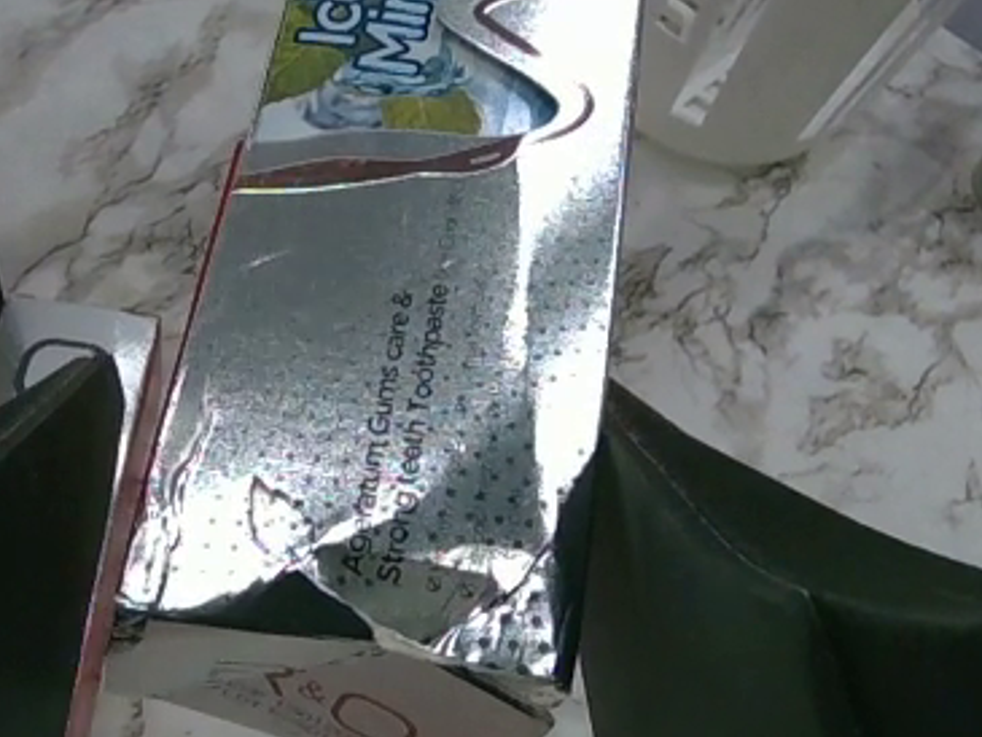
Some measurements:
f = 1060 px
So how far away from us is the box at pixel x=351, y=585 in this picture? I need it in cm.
10.4 cm
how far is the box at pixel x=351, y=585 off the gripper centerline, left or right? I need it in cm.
0.5 cm to the right
